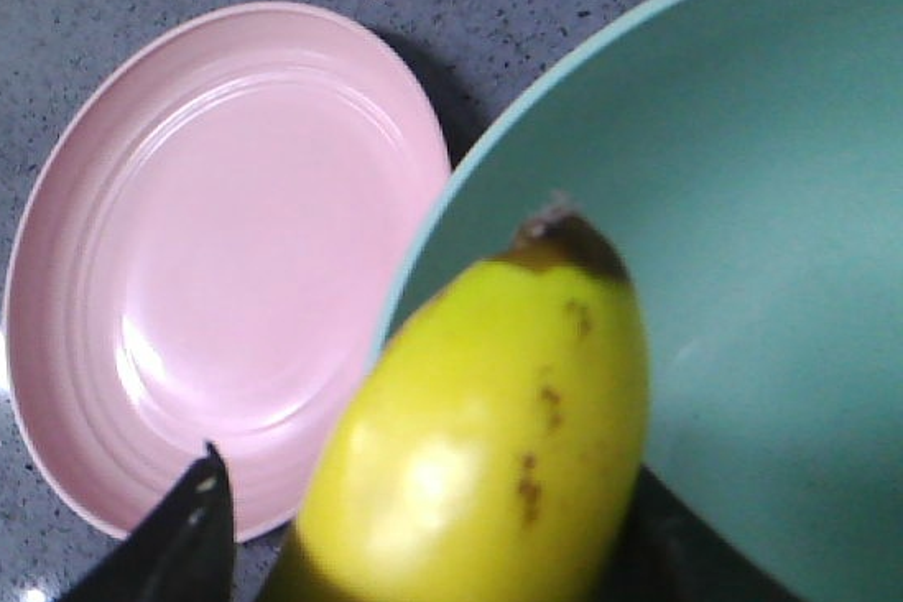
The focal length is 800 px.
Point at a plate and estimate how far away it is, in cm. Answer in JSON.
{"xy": [229, 206], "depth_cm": 32.3}
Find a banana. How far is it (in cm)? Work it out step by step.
Position in the image: (448, 546)
Edges: (337, 428), (607, 556)
Size in pixels = sqrt((607 - 337)^2 + (556 - 428)^2) = 299 px
Actual size: about 3.4 cm
Distance from the camera = focal length * actual size / size in pixels = 800 * 3.4 / 299 = 9.1 cm
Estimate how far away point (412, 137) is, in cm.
27.8
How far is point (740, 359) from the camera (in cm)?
21.0
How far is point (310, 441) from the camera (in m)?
0.268
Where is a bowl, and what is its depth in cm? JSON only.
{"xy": [722, 129], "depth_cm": 18.8}
